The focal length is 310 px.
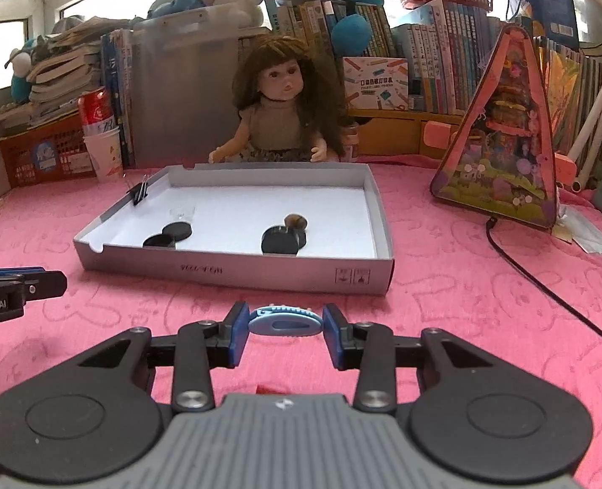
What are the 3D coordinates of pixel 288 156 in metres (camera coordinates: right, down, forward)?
(-0.020, -0.139, 0.483)

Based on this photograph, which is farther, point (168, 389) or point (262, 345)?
point (262, 345)

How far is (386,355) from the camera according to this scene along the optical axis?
7.8cm

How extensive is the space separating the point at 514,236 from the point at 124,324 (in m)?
0.414

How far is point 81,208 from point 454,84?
0.700m

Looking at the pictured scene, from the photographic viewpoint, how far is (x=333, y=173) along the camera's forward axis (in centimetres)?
42.6

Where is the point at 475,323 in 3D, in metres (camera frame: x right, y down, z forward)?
(0.136, 0.062, 0.213)

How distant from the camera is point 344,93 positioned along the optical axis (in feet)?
1.630

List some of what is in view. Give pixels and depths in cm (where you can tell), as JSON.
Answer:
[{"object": "light blue oval clip", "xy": [285, 326], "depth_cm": 12.5}, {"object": "pink triangular case", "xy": [504, 151], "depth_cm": 32.6}, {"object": "black cable", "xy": [542, 281]}, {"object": "black binder clip", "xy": [140, 193], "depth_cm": 37.1}, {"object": "tray", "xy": [238, 275], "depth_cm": 24.9}, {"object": "brown bead", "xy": [295, 220]}]

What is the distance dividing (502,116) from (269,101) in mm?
335

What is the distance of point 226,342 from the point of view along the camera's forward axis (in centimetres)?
9.5

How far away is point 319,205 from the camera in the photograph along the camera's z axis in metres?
0.384

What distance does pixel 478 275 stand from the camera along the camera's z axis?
0.262 meters

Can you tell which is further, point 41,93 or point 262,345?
point 41,93

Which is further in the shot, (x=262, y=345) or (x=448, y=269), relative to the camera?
(x=448, y=269)

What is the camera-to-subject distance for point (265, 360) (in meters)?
0.196

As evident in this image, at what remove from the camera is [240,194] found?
0.417 metres

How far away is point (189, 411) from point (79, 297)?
0.857ft
